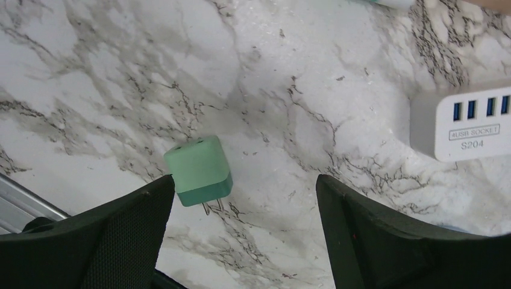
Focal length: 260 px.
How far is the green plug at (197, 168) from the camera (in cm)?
20.1
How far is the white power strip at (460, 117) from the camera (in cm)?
18.5
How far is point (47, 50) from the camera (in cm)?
19.7
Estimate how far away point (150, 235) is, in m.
0.114
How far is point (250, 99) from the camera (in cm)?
20.5
